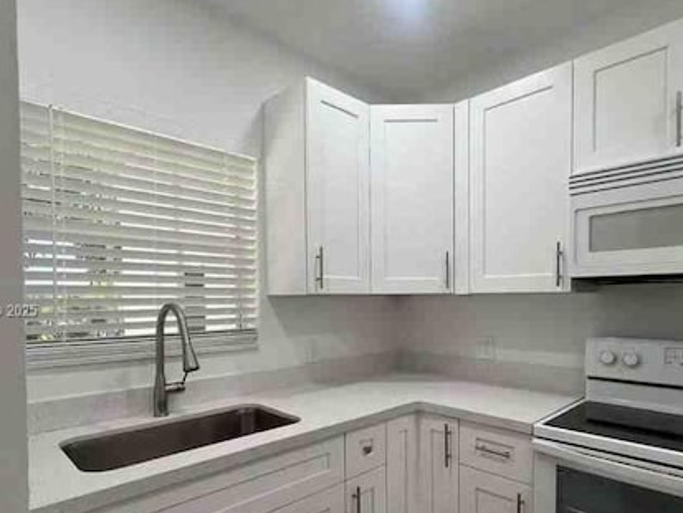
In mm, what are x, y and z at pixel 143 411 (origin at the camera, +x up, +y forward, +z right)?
(-611, 1684, -771)

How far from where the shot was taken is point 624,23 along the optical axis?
2.02 meters

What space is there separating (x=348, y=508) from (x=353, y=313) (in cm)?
117

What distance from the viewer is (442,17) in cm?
211

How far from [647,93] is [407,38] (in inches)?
43.8

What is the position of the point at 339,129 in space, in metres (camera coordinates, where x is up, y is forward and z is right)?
(0.57, 2.13, 0.00)

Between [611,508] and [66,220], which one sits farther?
[66,220]

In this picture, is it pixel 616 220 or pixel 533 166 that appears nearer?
pixel 616 220

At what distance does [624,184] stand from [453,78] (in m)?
1.33

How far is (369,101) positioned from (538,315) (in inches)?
62.2

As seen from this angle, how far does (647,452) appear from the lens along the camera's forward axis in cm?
122

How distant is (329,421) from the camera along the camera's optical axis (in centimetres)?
156

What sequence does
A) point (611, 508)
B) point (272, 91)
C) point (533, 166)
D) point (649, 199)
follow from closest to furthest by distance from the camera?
point (611, 508), point (649, 199), point (533, 166), point (272, 91)

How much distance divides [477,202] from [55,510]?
6.26 feet

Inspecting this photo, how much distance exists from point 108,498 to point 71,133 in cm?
123

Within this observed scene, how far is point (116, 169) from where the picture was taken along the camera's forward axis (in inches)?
68.3

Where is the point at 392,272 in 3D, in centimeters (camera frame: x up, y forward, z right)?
(-9, 222, 26)

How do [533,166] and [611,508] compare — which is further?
[533,166]

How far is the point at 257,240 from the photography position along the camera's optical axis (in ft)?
7.01

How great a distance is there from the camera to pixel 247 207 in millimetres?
2123

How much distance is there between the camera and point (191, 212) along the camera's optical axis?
6.34 ft

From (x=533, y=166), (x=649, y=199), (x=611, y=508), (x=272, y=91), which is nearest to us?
(x=611, y=508)

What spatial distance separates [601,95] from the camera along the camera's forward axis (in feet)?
5.67
